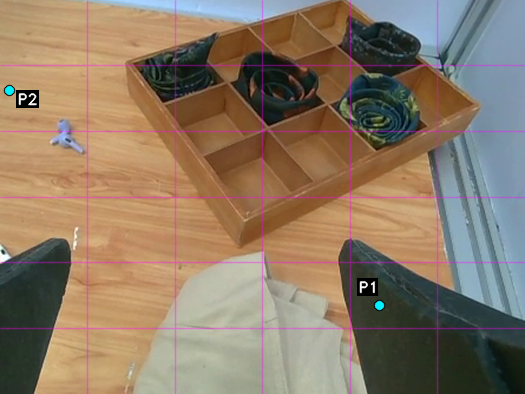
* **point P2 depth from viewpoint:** 545mm
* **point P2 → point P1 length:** 572mm
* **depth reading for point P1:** 118mm
